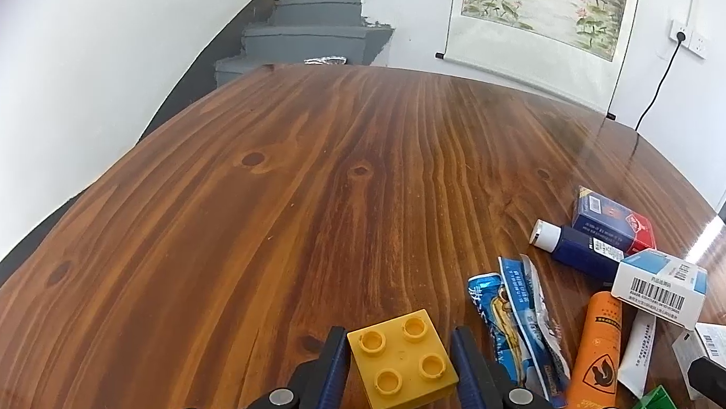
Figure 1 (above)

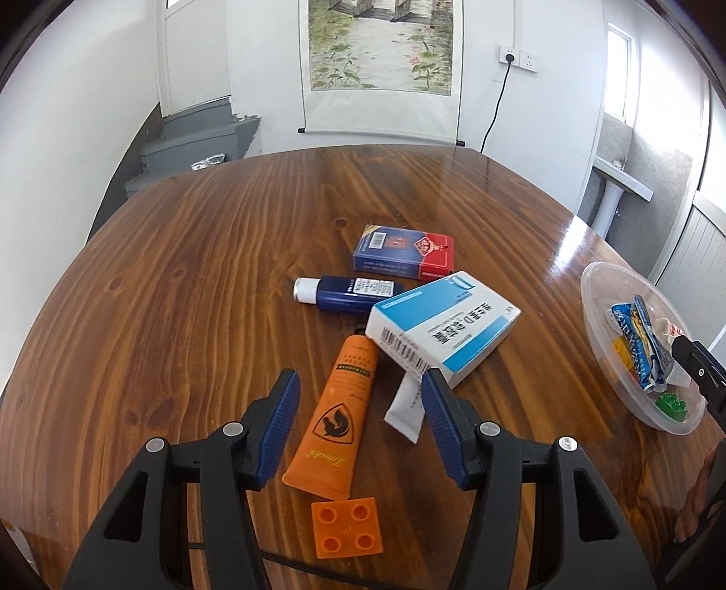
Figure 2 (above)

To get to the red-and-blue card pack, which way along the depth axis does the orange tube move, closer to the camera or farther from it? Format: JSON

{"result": "farther"}

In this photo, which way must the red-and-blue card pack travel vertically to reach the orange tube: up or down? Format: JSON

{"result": "down"}

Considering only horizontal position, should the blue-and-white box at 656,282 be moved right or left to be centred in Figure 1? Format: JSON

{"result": "left"}

